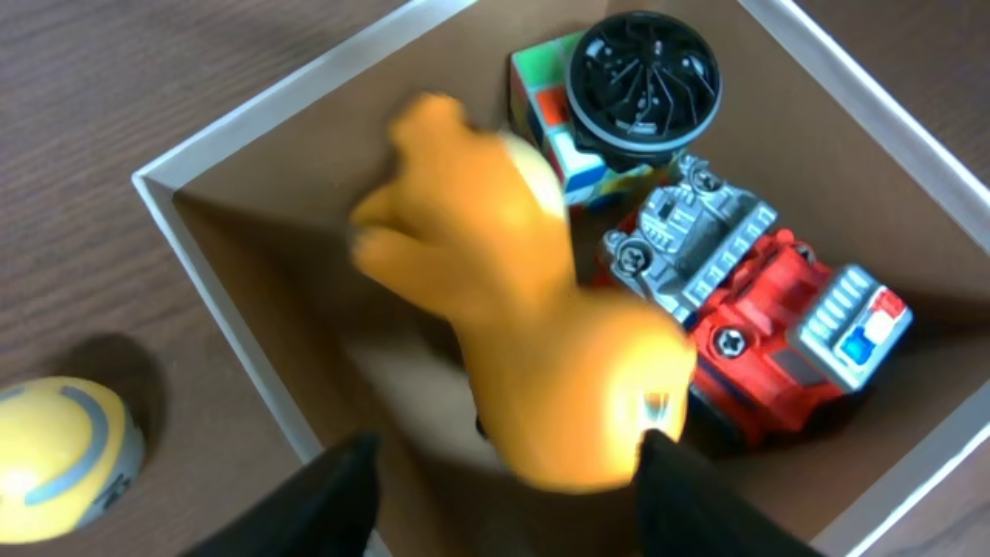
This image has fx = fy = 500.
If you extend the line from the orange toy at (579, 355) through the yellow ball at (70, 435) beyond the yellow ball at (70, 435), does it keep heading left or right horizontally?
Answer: left
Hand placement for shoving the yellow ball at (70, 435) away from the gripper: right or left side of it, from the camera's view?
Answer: right
